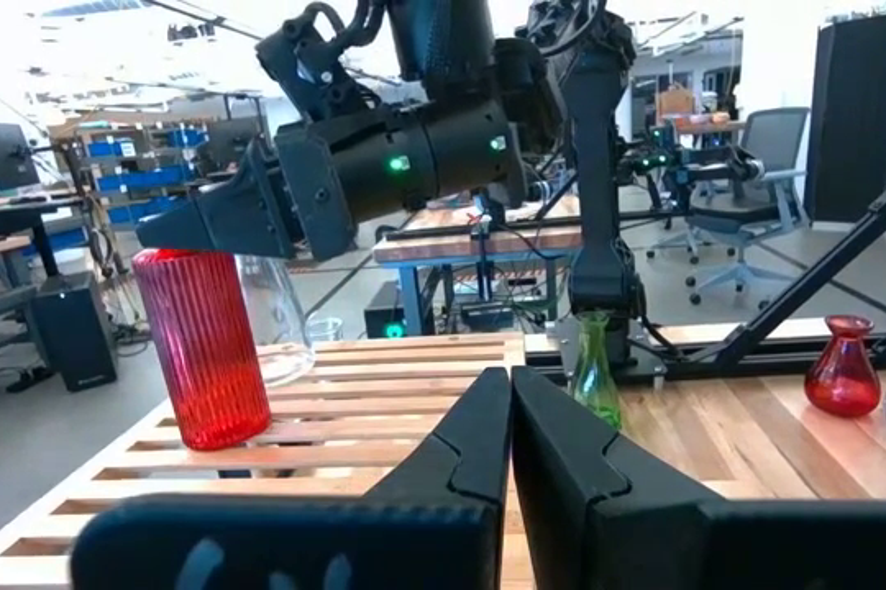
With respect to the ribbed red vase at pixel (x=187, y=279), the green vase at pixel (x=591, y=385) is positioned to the right in the frame.
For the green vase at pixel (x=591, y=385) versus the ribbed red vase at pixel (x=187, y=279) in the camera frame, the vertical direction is down.
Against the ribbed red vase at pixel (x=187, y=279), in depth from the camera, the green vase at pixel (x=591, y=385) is farther.
